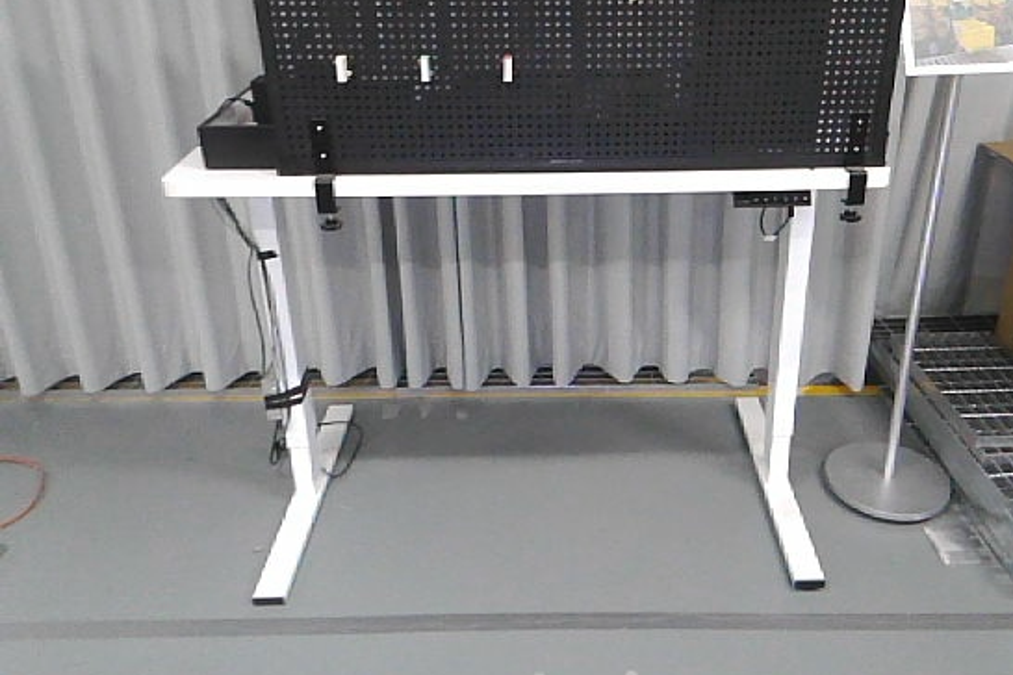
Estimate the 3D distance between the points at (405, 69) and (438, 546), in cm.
103.1
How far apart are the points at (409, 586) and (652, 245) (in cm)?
105.1
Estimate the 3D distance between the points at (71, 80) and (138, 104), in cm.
17.5
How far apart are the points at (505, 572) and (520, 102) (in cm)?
96.5
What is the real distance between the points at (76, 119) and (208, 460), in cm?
89.9
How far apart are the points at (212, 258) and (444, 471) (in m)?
0.85
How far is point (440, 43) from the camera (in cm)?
139.1
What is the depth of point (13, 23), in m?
2.02
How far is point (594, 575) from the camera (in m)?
1.86
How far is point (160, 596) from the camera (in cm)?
182.6
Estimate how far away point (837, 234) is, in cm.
236.5
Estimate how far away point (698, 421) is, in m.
2.38
